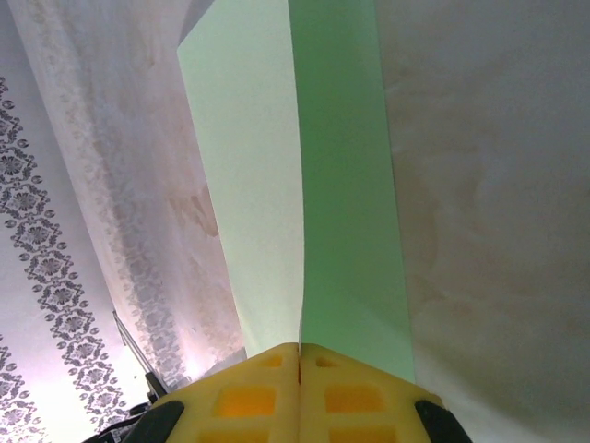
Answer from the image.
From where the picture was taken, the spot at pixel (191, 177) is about 0.177 m away.
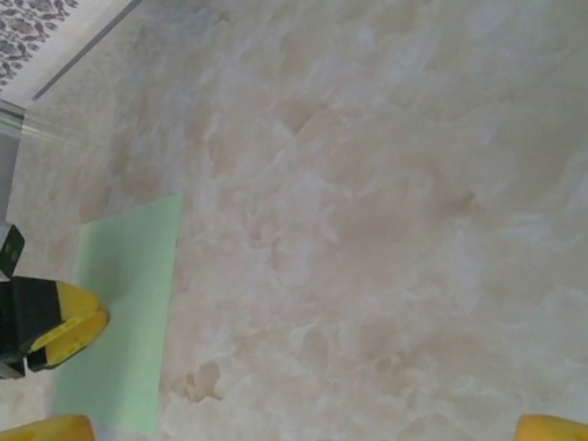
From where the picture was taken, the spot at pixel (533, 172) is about 0.241 m away.
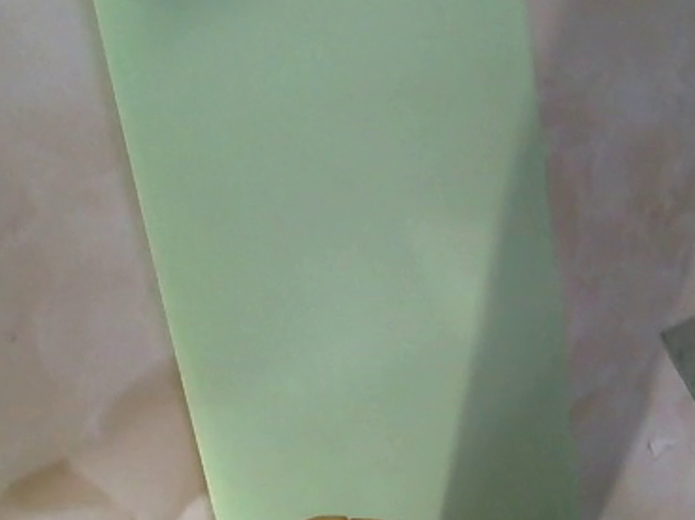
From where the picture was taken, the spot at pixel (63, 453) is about 0.103 m away.
